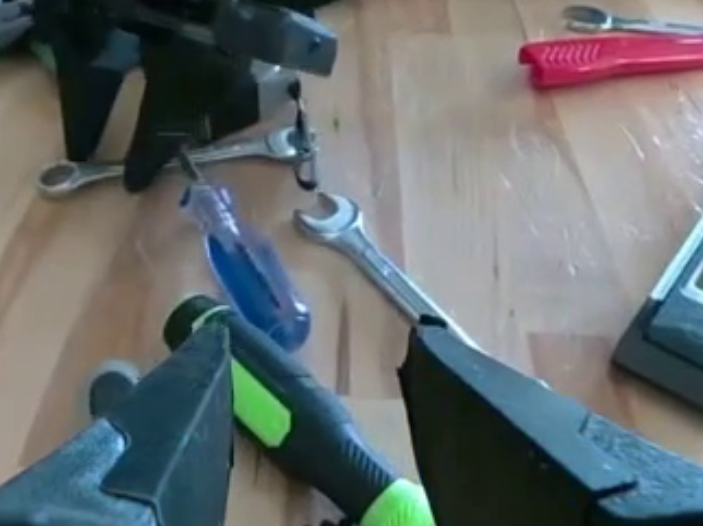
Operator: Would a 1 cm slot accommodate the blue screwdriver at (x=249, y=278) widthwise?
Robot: No
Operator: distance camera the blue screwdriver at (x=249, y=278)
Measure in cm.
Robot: ~27.7 cm
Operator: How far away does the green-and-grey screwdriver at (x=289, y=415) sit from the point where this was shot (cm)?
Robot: ~21.5 cm
